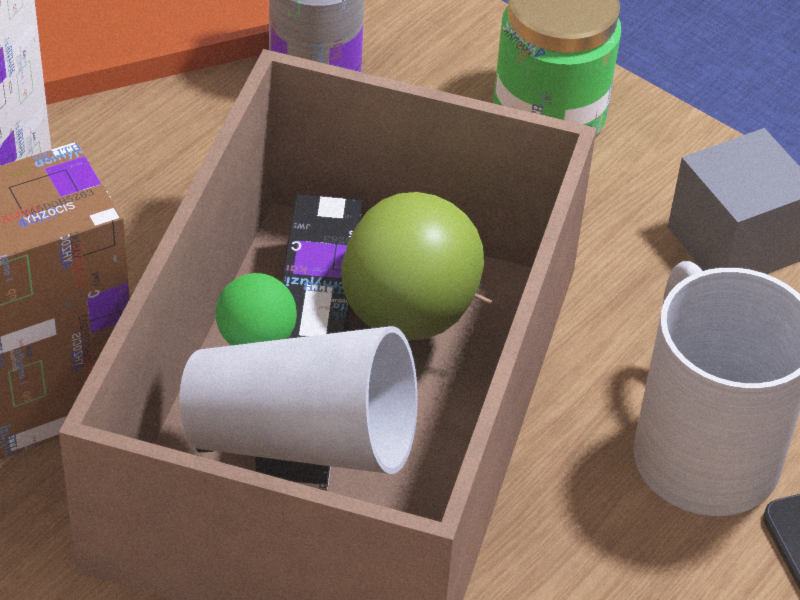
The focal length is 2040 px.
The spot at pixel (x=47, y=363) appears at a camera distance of 43.0 inches.
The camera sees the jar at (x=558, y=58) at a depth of 49.5 inches.
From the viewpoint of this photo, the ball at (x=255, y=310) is 41.6 inches away.
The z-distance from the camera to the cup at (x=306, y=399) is 39.7 inches.
